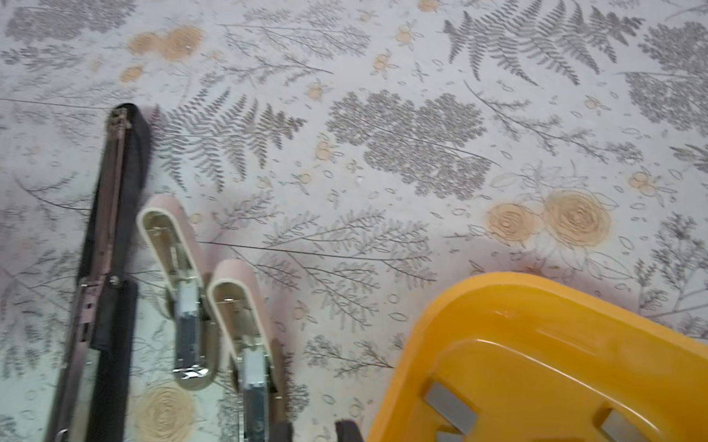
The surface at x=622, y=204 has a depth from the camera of 27cm.
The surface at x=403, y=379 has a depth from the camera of 17cm.
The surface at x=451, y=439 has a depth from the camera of 21cm.
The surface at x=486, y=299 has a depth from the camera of 19cm.
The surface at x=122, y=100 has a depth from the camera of 34cm.
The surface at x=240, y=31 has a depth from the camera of 36cm.
